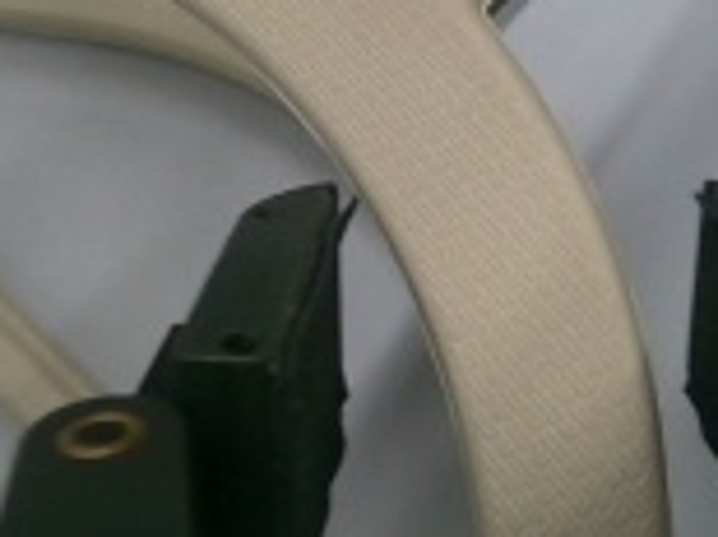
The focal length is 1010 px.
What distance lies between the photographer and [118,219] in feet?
0.459

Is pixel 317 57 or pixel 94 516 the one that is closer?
pixel 94 516

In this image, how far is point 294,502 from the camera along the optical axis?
0.244ft

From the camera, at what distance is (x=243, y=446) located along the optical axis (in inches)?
2.84

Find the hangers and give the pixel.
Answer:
(502,182)

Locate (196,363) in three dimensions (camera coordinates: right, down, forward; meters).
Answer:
(-0.011, 0.007, 0.071)

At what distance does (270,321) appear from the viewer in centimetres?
7.6

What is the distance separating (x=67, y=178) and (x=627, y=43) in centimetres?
8.3

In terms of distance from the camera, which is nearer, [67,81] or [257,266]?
[257,266]

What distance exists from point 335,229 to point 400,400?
1.58 inches

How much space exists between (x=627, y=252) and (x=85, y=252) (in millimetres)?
73

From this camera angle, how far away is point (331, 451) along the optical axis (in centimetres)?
9.0

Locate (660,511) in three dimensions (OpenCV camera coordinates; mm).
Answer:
(25, 20, 84)

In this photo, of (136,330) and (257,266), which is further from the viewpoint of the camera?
(136,330)

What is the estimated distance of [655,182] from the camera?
13.7cm

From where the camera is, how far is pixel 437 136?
0.294 ft

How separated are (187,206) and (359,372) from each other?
34 millimetres

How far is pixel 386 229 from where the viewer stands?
0.090 meters
